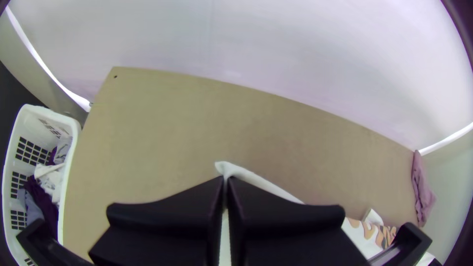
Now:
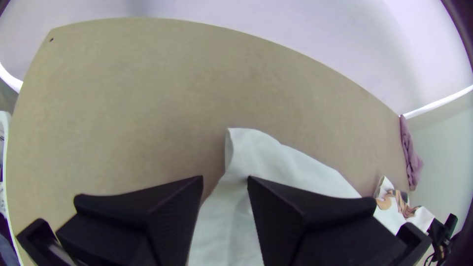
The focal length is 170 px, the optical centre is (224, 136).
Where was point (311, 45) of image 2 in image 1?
[318, 91]
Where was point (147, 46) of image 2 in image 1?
[188, 98]
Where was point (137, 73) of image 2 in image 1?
[181, 116]
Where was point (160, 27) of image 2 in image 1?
[197, 84]
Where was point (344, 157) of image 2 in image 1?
[326, 187]
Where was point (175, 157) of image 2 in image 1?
[198, 169]
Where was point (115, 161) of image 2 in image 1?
[163, 166]
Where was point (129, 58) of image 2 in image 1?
[176, 106]
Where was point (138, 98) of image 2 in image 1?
[181, 133]
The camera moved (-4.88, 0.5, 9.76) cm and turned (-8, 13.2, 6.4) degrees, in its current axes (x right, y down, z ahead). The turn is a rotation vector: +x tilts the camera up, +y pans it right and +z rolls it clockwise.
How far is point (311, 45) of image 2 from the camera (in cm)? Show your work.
In image 1: (318, 91)
Lens distortion: too large to triangulate
Depth by eye ≈ 26.7 cm
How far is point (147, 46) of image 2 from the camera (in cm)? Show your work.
In image 1: (188, 98)
Lens distortion: too large to triangulate
Depth by eye ≈ 14.8 cm
